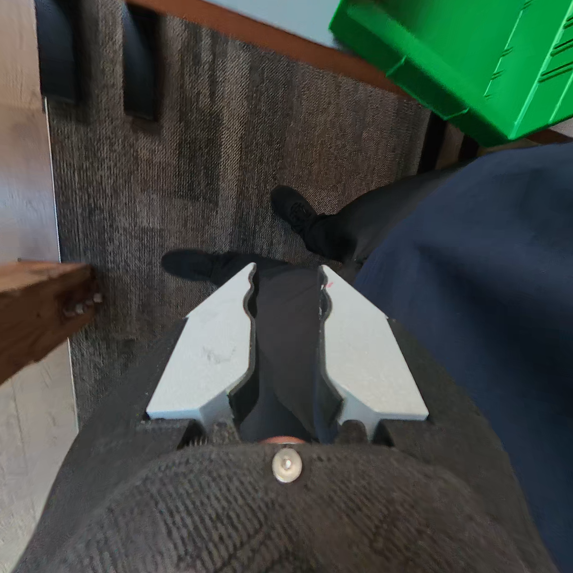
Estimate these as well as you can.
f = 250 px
Which one is less deep in the scene, the green bin @ column 474, row 57 or the wooden post @ column 33, row 315?

The green bin.

Which one is less deep in the scene, pixel column 455, row 6 or the grey carpet @ column 191, row 148?

Pixel column 455, row 6.

Which one is less deep in the scene, pixel column 11, row 355 or pixel column 568, row 411?

Pixel column 568, row 411.

